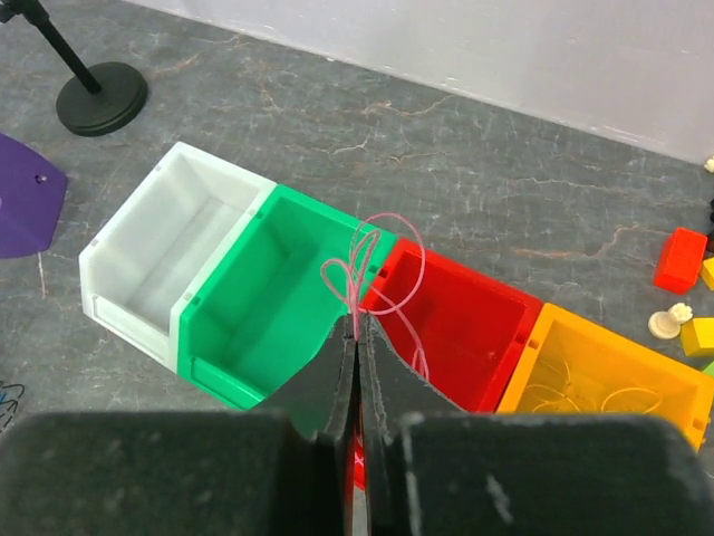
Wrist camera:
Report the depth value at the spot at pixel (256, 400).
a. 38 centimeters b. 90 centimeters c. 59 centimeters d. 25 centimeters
a.
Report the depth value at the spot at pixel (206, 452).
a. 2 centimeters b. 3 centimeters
b.
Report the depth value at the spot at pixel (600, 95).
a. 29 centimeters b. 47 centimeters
b.
